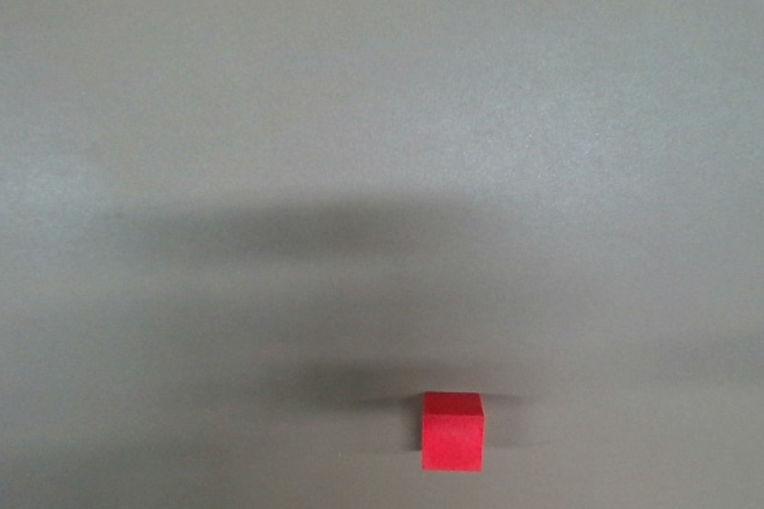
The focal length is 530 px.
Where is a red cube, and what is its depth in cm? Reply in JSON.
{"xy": [453, 435], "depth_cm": 30.2}
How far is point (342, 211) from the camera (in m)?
0.302
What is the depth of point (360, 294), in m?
0.314
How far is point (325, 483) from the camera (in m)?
0.346
